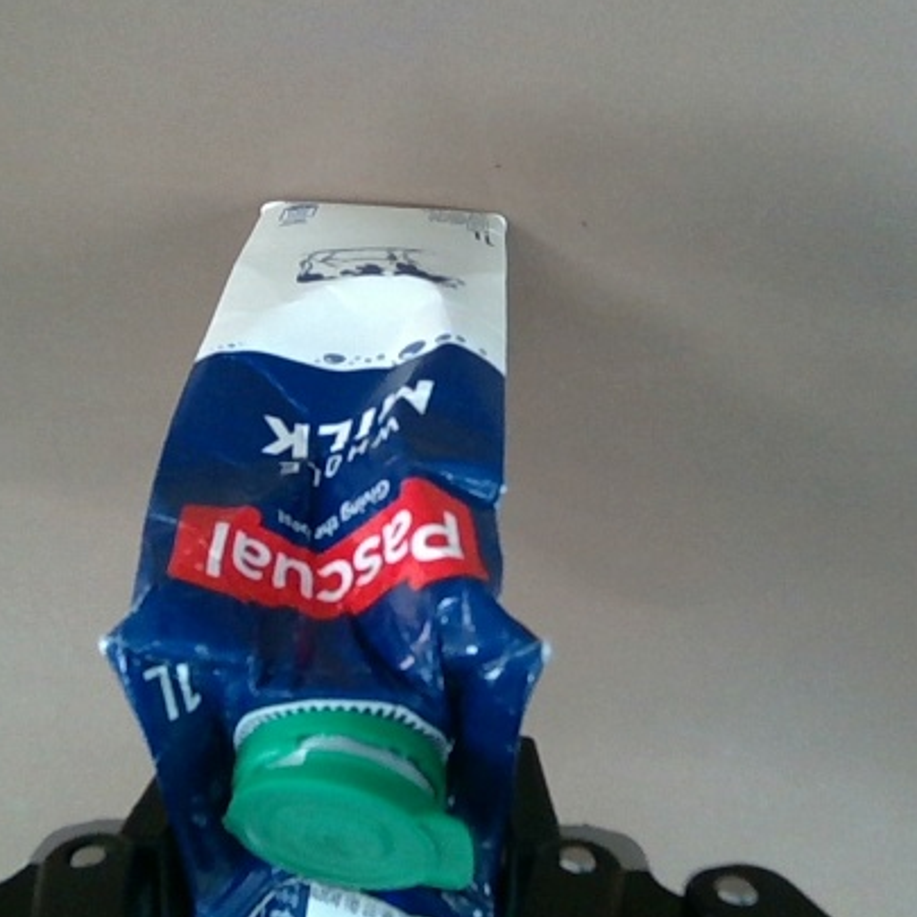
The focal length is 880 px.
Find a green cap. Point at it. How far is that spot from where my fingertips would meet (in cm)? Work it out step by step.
Where the fingertips would meet: at (362, 784), depth ~ 16.4 cm
Green cap: at (343, 793), depth ~ 11.0 cm
Forward = object depth - fingertip depth = 11.0 - 16.4 = -5.4 cm
Right of the fingertips ~ 0.1 cm
Down from the fingertips ~ -1.8 cm
Distance = sqrt(forward**2 + right**2 + down**2) = sqrt((-5.4)**2 + 0.1**2 + (-1.8)**2) = 5.7 cm
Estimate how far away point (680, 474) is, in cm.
31.0
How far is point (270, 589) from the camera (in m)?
0.127
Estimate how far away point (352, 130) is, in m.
0.251
